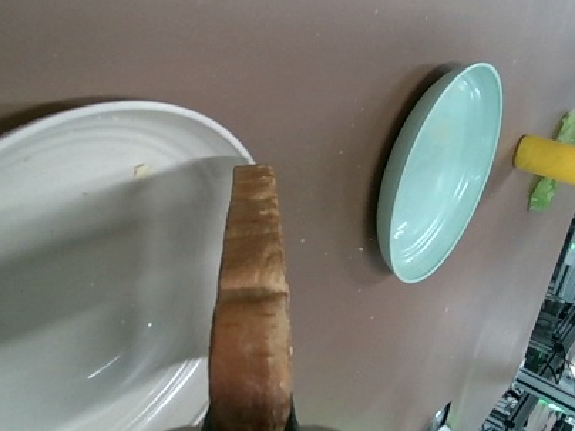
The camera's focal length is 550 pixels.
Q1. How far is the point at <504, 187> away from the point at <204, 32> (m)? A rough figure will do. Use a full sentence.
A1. The direct distance between the point at <504, 187> and the point at <204, 32> works out to 0.60 m.

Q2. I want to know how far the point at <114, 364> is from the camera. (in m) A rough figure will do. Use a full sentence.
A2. Relative to the camera, the point at <114, 364> sits at a depth of 0.28 m.

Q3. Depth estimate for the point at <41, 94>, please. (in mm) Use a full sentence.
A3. The point at <41, 94> appears at a camera distance of 202 mm.

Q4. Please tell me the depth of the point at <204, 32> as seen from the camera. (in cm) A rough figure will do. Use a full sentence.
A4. The estimated depth of the point at <204, 32> from the camera is 25 cm.

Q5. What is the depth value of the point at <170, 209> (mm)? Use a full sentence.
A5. Relative to the camera, the point at <170, 209> sits at a depth of 267 mm.

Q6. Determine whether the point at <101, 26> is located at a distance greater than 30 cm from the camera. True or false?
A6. False

